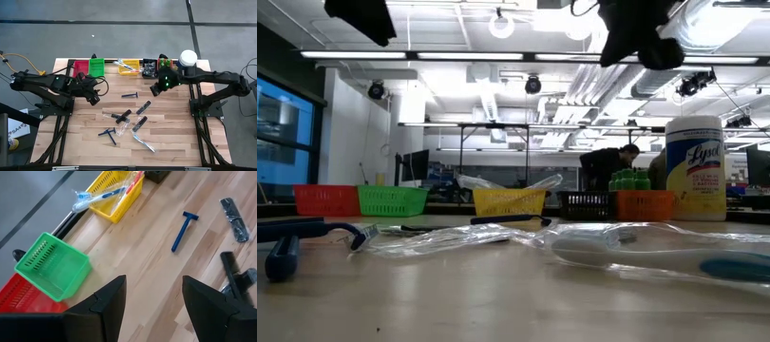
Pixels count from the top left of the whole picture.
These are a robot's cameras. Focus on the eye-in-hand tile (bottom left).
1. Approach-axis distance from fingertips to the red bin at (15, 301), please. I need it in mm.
approximately 221 millimetres
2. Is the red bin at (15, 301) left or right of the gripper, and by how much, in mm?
left by 320 millimetres
